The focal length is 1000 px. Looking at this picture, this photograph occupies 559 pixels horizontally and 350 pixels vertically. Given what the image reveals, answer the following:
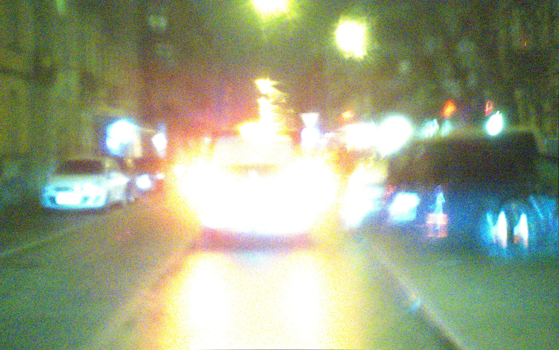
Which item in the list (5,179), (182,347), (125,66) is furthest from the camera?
(125,66)

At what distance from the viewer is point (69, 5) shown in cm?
4057

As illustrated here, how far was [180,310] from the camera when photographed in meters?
9.65

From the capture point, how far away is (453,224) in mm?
14500

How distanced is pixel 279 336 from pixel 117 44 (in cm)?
4359

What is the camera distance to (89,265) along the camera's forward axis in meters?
13.2

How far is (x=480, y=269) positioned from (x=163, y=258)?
451 centimetres

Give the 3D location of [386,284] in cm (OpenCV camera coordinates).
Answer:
(126, 130, 1157)

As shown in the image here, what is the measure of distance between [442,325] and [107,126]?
3943 cm

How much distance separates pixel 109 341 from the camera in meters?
7.96

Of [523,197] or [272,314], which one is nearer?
[272,314]

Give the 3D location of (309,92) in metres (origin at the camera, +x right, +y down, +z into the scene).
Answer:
(1.64, -4.01, 50.74)

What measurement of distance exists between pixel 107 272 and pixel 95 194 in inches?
500

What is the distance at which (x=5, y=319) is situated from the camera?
29.9 ft

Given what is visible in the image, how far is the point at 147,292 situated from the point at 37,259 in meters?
4.07

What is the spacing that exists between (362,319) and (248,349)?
1.55m

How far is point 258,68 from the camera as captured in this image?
50.6m

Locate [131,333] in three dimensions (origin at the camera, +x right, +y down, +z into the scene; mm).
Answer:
(-1245, 1367, 8477)

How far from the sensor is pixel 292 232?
1600 centimetres

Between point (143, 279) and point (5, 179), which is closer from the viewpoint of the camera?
point (143, 279)

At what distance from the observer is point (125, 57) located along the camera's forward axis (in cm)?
5379

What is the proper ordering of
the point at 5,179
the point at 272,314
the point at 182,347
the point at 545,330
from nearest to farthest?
the point at 182,347
the point at 545,330
the point at 272,314
the point at 5,179

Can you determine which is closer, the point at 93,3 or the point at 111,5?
the point at 93,3
